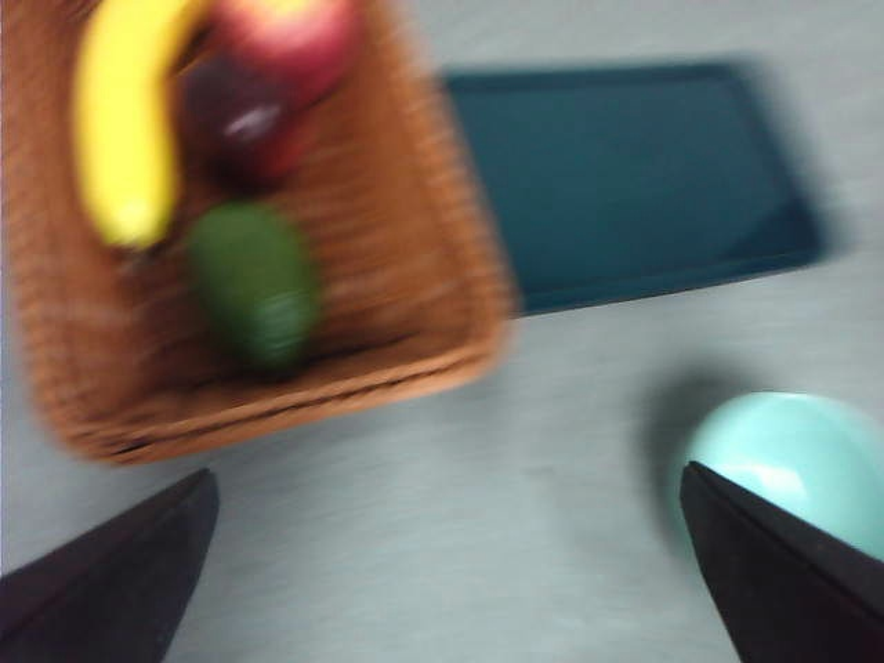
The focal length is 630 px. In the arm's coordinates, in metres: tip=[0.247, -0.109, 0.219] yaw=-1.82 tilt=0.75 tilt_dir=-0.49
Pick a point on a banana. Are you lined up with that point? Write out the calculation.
Banana: pixel (126, 116)
Going straight down, the gripper lands at: (370, 537)
Gap right in the picture ≈ -0.122 m
Gap up in the picture ≈ 0.178 m
Picture right, in the arm's axes = (cos(yaw), sin(yaw)) = (cos(-1.82), sin(-1.82)) = (-0.247, -0.969)
Picture up, in the arm's axes = (-sin(yaw), cos(yaw)) = (0.969, -0.247)
Move = gap right × picture right + gap up × picture up = -0.122 × (-0.247, -0.969) + 0.178 × (0.969, -0.247) = (0.203, 0.074) m
New position = tip + move = (0.247, -0.109) + (0.203, 0.074) = (0.450, -0.035) m
Distance to move = √(0.203² + 0.074²) = 0.216 m
Lined up (within 0.02 m)? 0.216 ≥ 0.02, so no
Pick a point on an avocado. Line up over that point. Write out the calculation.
Avocado: pixel (256, 283)
Going straight down, the gripper lands at: (370, 537)
Gap right in the picture ≈ -0.058 m
Gap up in the picture ≈ 0.101 m
Picture right, in the arm's axes = (cos(yaw), sin(yaw)) = (cos(-1.82), sin(-1.82)) = (-0.247, -0.969)
Picture up, in the arm's axes = (-sin(yaw), cos(yaw)) = (0.969, -0.247)
Move = gap right × picture right + gap up × picture up = -0.058 × (-0.247, -0.969) + 0.101 × (0.969, -0.247) = (0.112, 0.031) m
New position = tip + move = (0.247, -0.109) + (0.112, 0.031) = (0.359, -0.078) m
Distance to move = √(0.112² + 0.031²) = 0.116 m
Lined up before the move (within 0.02 m)? 0.116 ≥ 0.02, so no
